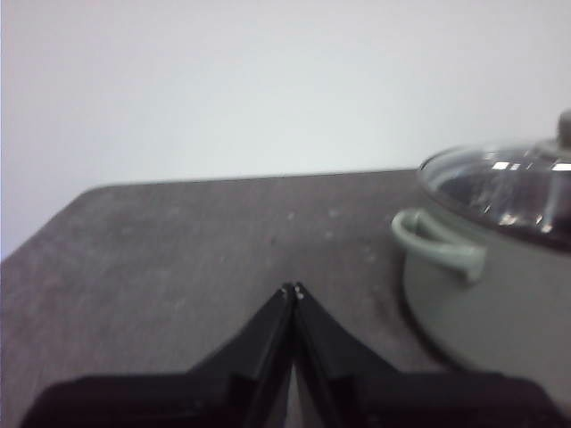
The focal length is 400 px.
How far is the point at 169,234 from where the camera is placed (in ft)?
1.903

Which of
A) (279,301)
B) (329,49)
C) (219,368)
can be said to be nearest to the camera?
(219,368)

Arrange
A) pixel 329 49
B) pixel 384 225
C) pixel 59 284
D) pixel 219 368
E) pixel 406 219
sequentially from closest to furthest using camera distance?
pixel 219 368 < pixel 406 219 < pixel 59 284 < pixel 384 225 < pixel 329 49

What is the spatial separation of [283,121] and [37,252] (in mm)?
455

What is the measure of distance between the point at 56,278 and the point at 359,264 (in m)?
0.361

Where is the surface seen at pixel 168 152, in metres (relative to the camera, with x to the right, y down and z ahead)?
(-0.236, -0.119, 0.774)

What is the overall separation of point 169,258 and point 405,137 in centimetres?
52.0

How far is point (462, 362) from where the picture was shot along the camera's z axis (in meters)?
0.303

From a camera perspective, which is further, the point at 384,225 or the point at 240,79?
the point at 240,79

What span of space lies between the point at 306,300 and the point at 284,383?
24mm

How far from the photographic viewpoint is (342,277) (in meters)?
0.461

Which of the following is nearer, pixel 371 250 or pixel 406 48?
pixel 371 250

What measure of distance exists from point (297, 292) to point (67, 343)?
0.338 metres

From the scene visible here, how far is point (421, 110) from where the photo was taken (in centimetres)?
78.1

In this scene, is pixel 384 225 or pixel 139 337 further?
pixel 384 225

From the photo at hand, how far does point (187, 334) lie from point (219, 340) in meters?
0.032

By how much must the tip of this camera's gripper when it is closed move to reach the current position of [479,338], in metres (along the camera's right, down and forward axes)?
(0.129, 0.059, 0.149)

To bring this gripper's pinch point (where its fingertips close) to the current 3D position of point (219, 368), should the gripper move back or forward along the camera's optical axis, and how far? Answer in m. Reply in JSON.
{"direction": "back", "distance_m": 0.052}

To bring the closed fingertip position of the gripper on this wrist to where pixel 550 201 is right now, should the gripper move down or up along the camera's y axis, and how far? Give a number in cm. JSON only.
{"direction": "up", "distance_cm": 4.0}

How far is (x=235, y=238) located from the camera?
0.560 meters

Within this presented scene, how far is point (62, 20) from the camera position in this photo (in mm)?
672

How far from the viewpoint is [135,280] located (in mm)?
471

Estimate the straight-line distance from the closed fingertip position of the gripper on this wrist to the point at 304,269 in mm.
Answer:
350

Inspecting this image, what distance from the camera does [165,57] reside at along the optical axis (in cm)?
70.7

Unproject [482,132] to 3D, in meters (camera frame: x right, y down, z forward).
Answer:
(0.379, -0.164, 0.812)

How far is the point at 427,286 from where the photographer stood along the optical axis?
32.2cm

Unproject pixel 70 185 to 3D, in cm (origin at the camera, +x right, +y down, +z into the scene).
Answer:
(-42.8, -5.7, 78.5)
